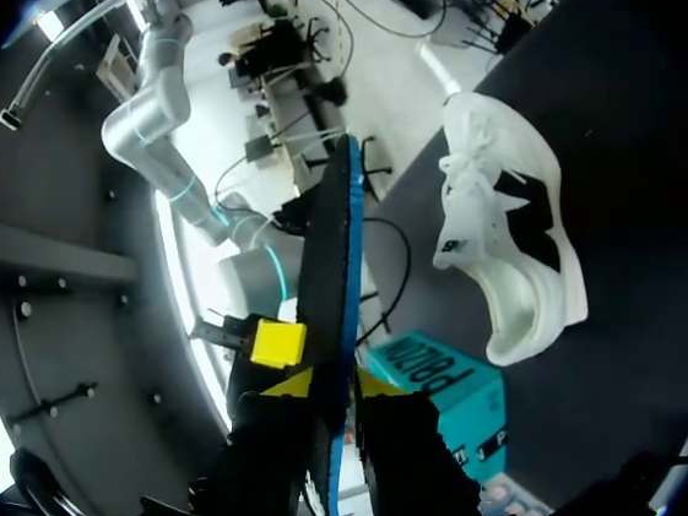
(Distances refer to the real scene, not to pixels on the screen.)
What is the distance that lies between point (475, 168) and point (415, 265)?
0.41 m

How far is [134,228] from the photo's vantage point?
2620 millimetres

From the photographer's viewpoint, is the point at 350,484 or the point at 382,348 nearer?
the point at 382,348

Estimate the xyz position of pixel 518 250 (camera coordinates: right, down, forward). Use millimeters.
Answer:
(147, -8, 184)

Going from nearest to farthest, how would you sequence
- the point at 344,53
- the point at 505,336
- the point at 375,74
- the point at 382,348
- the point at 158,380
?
the point at 505,336, the point at 382,348, the point at 375,74, the point at 344,53, the point at 158,380

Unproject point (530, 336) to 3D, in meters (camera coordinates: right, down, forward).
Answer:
(0.170, 0.068, 0.182)

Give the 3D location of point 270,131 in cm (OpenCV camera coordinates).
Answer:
(-98.6, -174.0, 314.8)

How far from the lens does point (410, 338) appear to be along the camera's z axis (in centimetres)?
67.7

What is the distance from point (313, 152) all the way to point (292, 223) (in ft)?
5.17

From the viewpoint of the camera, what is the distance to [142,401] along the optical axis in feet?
6.41

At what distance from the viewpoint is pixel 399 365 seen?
1.772 feet

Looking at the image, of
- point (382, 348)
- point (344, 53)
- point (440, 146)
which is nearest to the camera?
point (440, 146)

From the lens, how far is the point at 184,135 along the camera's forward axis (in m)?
3.18

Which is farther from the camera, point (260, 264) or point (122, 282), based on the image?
point (122, 282)

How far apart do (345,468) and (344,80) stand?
4.87m

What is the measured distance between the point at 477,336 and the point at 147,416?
333.9cm

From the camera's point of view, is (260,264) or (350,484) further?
(350,484)

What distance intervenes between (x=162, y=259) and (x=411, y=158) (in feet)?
9.31

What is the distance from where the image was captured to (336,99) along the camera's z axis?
7.947 feet

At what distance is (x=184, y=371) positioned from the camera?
276.2 centimetres

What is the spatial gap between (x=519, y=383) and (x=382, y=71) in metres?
2.11

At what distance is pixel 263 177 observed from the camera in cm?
329.8

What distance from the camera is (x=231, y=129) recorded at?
3309mm
